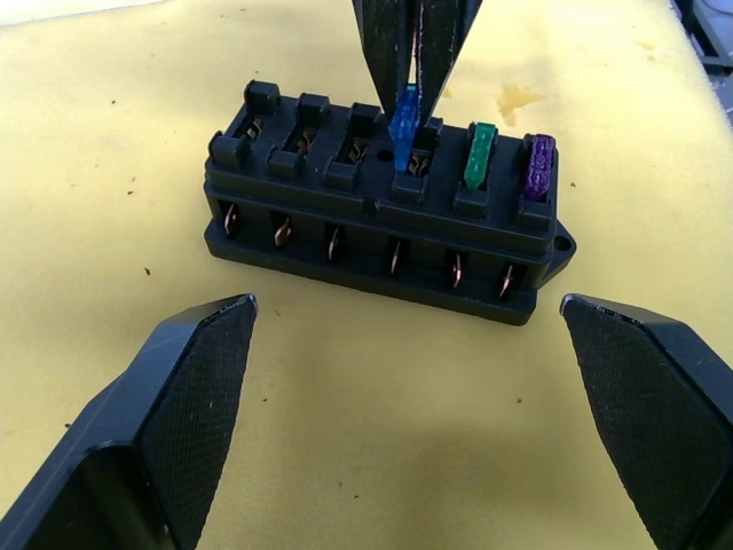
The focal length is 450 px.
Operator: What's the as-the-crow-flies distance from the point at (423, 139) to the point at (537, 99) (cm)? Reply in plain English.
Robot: Estimated: 8.4 cm.
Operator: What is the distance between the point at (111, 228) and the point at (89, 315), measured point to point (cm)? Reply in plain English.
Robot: Approximately 3.1 cm.
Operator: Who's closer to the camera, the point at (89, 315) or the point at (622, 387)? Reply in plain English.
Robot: The point at (622, 387) sits closer.
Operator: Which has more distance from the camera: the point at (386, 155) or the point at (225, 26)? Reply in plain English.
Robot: Farther: the point at (225, 26)
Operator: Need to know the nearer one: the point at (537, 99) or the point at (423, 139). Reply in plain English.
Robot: The point at (423, 139) is closer.
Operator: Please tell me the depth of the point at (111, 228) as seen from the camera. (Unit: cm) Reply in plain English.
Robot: Approximately 14.0 cm.
